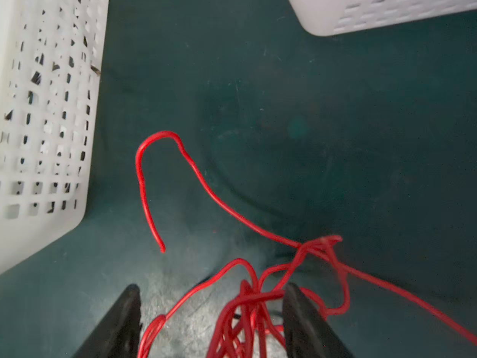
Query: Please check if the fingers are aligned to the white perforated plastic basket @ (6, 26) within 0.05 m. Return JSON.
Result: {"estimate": false}
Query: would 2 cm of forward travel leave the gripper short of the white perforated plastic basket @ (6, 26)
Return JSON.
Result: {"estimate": true}
